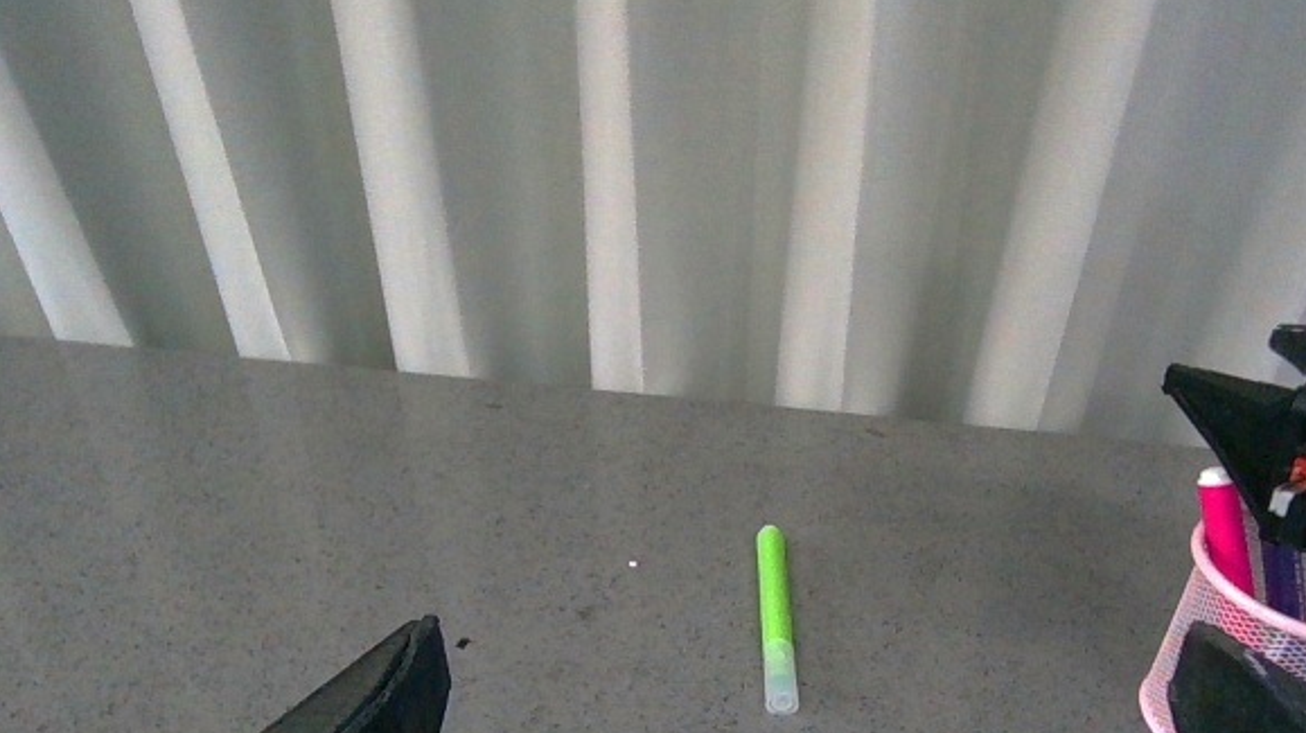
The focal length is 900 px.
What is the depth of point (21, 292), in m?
0.726
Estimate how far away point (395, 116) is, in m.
0.590
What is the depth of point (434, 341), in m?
0.695
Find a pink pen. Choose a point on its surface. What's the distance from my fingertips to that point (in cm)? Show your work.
Where the fingertips would meet: pixel (799, 658), depth ~ 10.2 cm
Pink pen: pixel (1228, 526), depth ~ 37.2 cm
Ahead = object depth - fingertip depth = 37.2 - 10.2 = 27.0 cm
Right of the fingertips ~ 20.3 cm
Down from the fingertips ~ 0.3 cm
Distance = sqrt(ahead**2 + right**2 + down**2) = sqrt(27.0**2 + 20.3**2 + 0.3**2) = 33.8 cm
